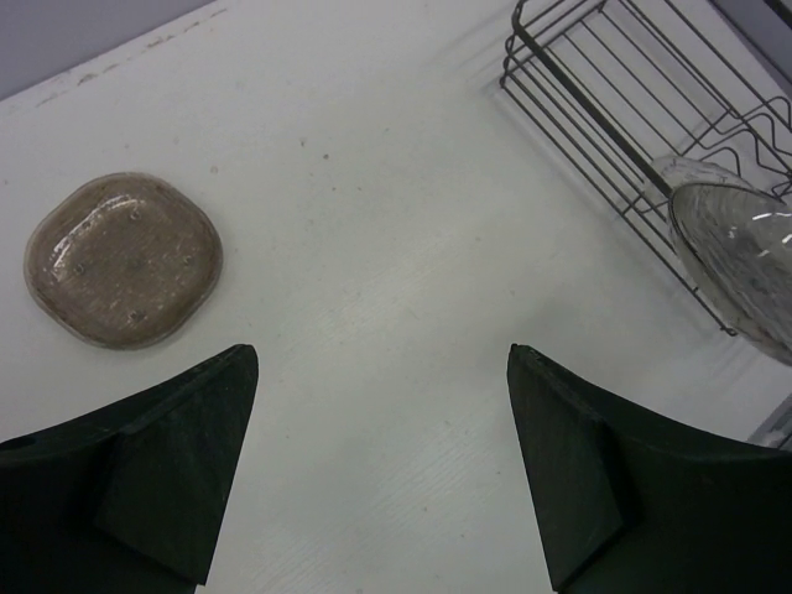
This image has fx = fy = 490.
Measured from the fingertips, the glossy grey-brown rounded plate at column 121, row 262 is 0.356 metres away.
